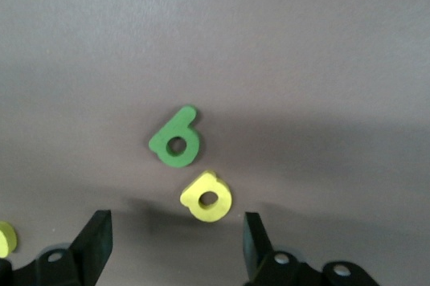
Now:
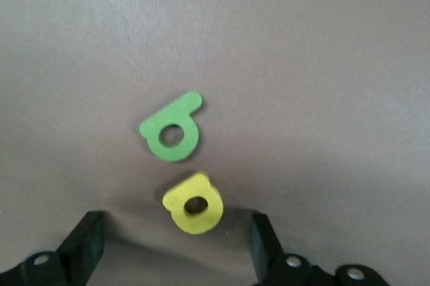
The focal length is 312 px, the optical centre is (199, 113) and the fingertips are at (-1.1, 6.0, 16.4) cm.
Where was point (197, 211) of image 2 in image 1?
[210, 203]
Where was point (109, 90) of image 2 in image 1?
[118, 116]
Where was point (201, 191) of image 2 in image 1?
[210, 187]
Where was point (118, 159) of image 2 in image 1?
[137, 172]
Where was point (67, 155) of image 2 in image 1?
[95, 176]
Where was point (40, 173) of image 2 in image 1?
[77, 194]
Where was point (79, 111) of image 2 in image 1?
[96, 138]
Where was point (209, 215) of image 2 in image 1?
[220, 204]
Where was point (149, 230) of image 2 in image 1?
[175, 224]
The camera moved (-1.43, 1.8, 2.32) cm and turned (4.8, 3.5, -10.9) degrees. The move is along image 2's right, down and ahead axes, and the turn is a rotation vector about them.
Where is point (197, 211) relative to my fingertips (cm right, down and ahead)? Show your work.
In image 1: (210, 203)
Lens distortion: small
Corrected for the turn = (210, 203) rotated by (-4.8, -3.5, 10.9) degrees = (171, 231)
Disparity in x = 171 - 197 = -26 px
Pixels from centre = 171 - 199 = -28 px
Depth = (focal length * move right - pixels from centre * move ahead) / disparity = (312 * (-1.43) - (-28) * 2.32) / (-26) = (-446.16 - (-64.96)) / (-26) = -381.2 / (-26) = 14.7 cm
Right of the camera = (x - centre x) * depth / focal length = (197 - 199) * 14.7 / 312 = -0.1 cm
Down from the camera = (y - centre y) * depth / focal length = (211 - 113) * 14.7 / 312 = 4.6 cm
Offset = (right, down, depth) - fingertips = (-0.1, 4.6, 14.7) - (-1.1, 6.0, 16.4) = (1.0, -1.4, -1.7) cm
Is that point where the fingertips would close? maybe
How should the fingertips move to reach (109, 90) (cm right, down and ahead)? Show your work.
In image 1: (118, 116)
Lens distortion: small
Corrected for the turn = (118, 116) rotated by (-4.8, -3.5, 10.9) degrees = (96, 125)
Disparity in y = 125 - 90 = 35 px
Pixels from centre = 125 - 113 = 12 px
Depth = (focal length * move down - pixels from centre * move ahead) / disparity = (312 * 1.8 - 12 * 2.32) / 35 = (561.6 - 27.84) / 35 = 533.76 / 35 = 15.3 cm
Right of the camera = (x - centre x) * depth / focal length = (109 - 199) * 15.3 / 312 = -4.4 cm
Down from the camera = (y - centre y) * depth / focal length = (90 - 113) * 15.3 / 312 = -1.1 cm
Offset = (right, down, depth) - fingertips = (-4.4, -1.1, 15.3) - (-1.1, 6.0, 16.4) = (-3.3, -7.1, -1.1) cm
Is that point where the fingertips would close? no
